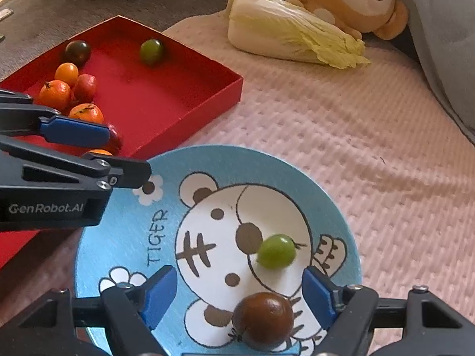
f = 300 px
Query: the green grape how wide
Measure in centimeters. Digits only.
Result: 2.7
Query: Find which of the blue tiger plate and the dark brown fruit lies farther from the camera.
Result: blue tiger plate
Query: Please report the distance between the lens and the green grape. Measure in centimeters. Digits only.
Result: 21.0
